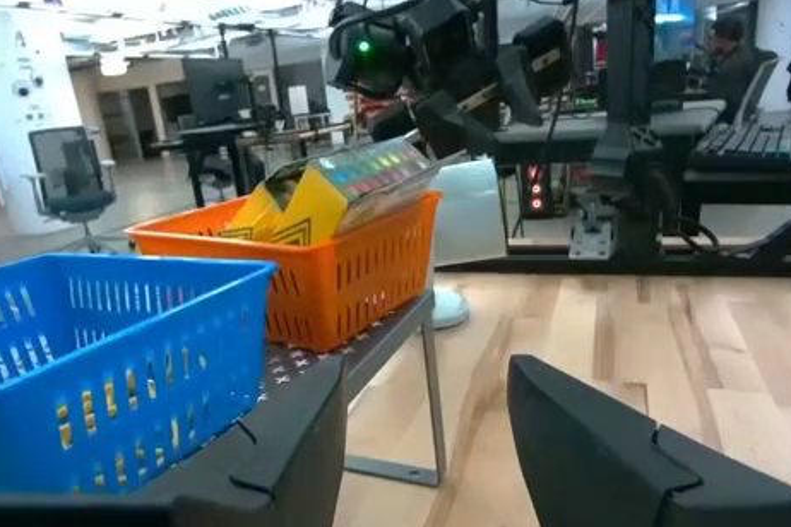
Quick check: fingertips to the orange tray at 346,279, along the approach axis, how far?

147 mm more.

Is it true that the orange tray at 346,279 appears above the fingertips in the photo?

Yes.

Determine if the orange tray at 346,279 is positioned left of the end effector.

yes

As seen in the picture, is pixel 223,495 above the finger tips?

No.

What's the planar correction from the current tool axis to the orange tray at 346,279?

It's 26 mm left and 33 mm down in the gripper's frame.

